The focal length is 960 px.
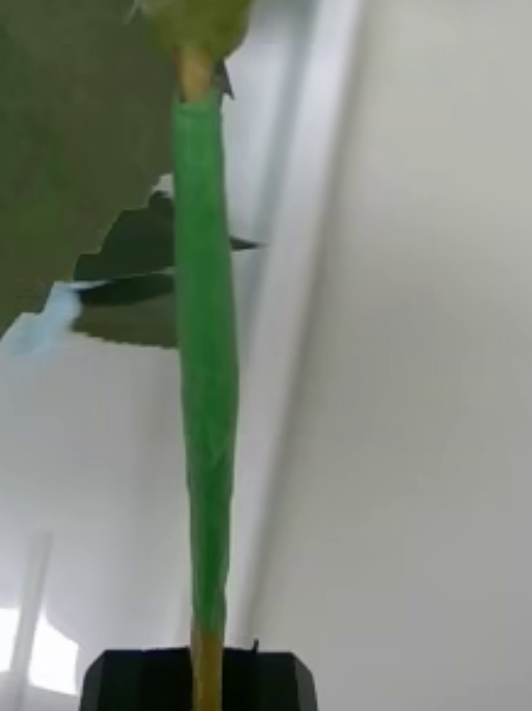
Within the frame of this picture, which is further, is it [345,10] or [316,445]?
[316,445]

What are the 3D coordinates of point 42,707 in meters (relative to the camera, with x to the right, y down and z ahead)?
(-0.080, 0.123, 0.357)

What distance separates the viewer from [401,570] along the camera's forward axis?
0.365 m

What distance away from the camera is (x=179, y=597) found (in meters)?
0.355

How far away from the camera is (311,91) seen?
0.297 metres

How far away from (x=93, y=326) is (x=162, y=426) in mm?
43

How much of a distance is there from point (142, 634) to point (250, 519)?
67 mm

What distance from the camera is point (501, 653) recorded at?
0.372 meters

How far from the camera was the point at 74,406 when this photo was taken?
0.341 meters

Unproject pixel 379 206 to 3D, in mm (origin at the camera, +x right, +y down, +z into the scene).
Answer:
(40, -54, 342)

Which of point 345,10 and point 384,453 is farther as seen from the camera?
point 384,453

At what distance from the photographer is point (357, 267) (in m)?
0.346

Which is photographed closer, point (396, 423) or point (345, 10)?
point (345, 10)

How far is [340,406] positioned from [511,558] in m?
0.083

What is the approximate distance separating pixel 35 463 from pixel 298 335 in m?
0.103

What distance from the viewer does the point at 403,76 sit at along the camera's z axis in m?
0.335

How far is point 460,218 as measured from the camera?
0.344m

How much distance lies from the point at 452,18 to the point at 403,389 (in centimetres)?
13.4

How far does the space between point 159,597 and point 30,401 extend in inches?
3.27

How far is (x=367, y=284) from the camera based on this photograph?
347mm

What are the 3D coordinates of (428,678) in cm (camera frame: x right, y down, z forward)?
(5.8, 11.5, 37.2)
